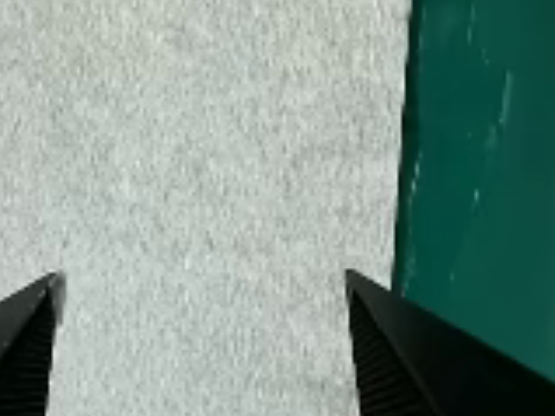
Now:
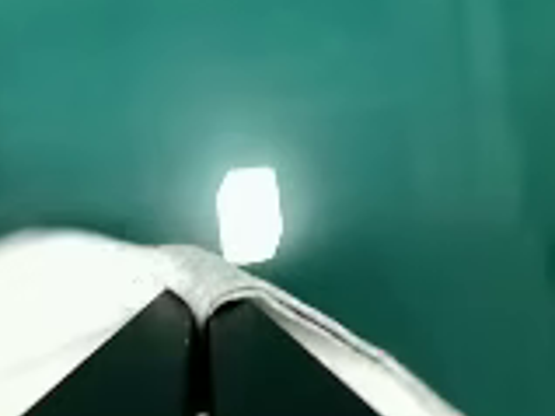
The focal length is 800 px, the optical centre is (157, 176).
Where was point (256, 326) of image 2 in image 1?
on the gripper
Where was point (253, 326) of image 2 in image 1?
on the gripper
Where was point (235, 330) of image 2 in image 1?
on the gripper
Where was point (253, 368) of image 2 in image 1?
on the gripper
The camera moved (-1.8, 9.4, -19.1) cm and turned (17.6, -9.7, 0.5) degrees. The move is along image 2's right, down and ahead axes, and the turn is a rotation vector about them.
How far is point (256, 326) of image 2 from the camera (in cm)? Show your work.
Match in image 1: it moves with the camera, so can't triangulate
Depth by eye ≈ 14.3 cm
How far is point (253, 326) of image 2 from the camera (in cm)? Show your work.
Match in image 1: it moves with the camera, so can't triangulate
Depth by eye ≈ 14.4 cm
